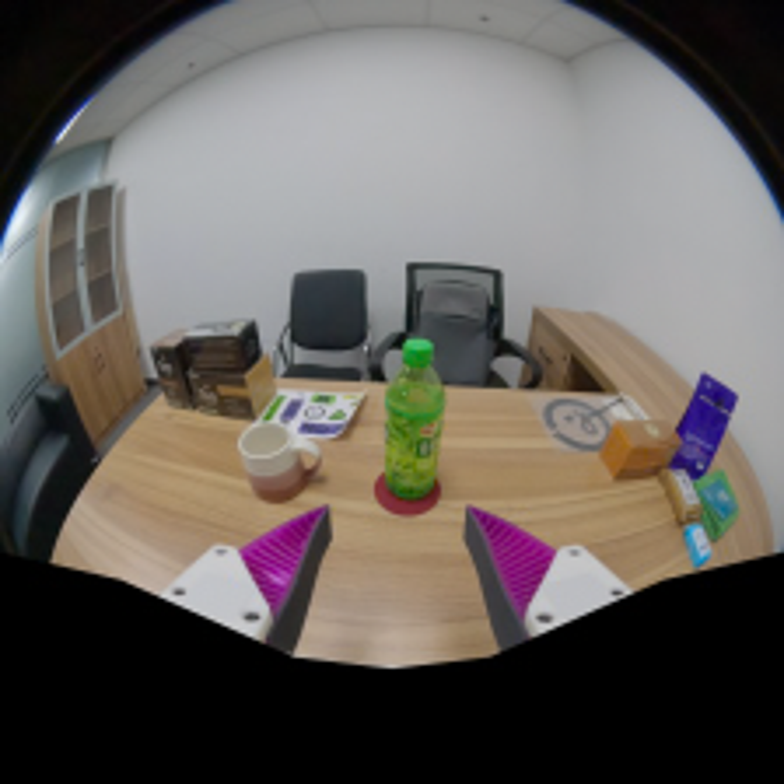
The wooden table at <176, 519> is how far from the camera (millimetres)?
Its depth is about 314 millimetres.
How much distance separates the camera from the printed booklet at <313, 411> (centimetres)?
Somewhere near 54.6 centimetres.
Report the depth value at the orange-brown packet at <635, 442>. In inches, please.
It's roughly 13.6 inches from the lens.
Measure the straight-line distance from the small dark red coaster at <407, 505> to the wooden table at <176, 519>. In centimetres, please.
About 32.7 centimetres.
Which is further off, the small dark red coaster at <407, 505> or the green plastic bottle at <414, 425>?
The small dark red coaster is further.
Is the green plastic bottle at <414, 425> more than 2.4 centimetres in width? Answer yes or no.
Yes
